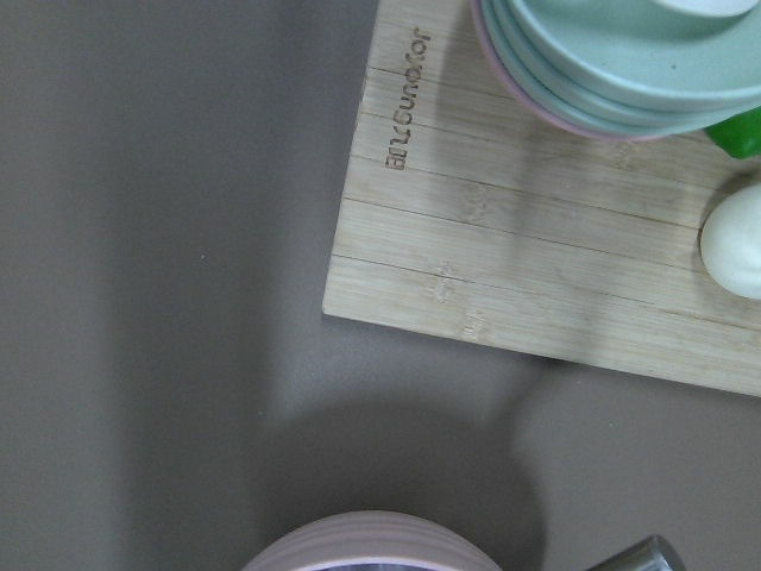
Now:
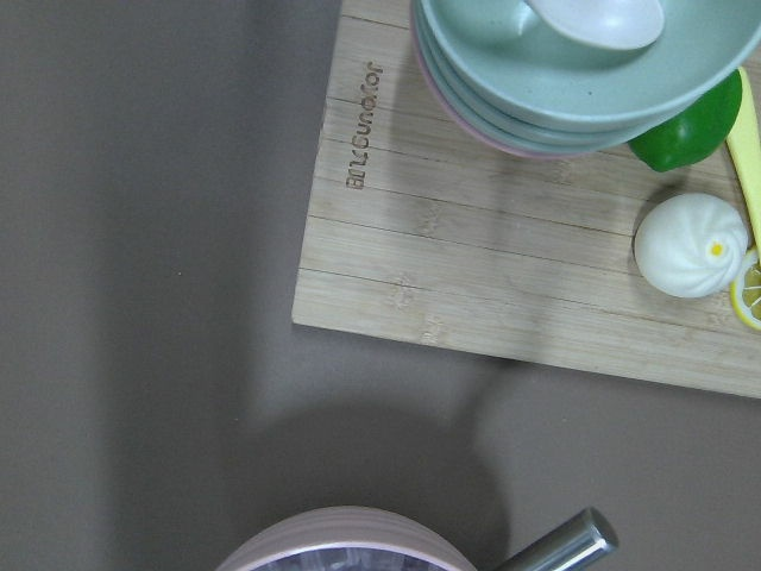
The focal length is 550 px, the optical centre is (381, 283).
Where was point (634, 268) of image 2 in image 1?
[698, 264]
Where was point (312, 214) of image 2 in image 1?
[347, 196]
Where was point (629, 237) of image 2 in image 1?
[695, 230]
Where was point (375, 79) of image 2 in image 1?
[421, 47]
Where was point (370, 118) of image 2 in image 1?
[414, 91]
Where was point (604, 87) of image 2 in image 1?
[690, 60]
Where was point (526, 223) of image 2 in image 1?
[582, 211]
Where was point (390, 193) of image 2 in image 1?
[434, 175]
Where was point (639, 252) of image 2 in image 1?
[706, 247]
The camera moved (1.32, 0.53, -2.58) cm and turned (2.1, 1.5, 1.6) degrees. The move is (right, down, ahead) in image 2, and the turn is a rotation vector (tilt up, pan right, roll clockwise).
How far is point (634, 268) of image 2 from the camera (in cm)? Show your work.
In image 1: (698, 264)
Lens distortion: small
With the camera's turn undone = (698, 264) rotated by (-2.1, -1.5, -1.6) degrees = (678, 276)
Parallax in x = 678 - 634 = 44 px
Pixels from centre = 678 - 381 = 297 px
Depth = (focal length × move right - pixels from centre × move ahead) / parallax = (550 × 1.32 - 297 × (-2.58)) / 44 = (726 - (-766.26)) / 44 = 1492.26 / 44 = 33.9 cm
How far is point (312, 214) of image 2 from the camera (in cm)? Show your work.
In image 1: (347, 196)
Lens distortion: small
With the camera's turn undone = (347, 196) rotated by (-2.1, -1.5, -1.6) degrees = (331, 218)
Parallax in x = 331 - 312 = 19 px
Pixels from centre = 331 - 381 = -50 px
Depth = (focal length × move right - pixels from centre × move ahead) / parallax = (550 × 1.32 - (-50) × (-2.58)) / 19 = (726 - 129) / 19 = 597 / 19 = 31.4 cm
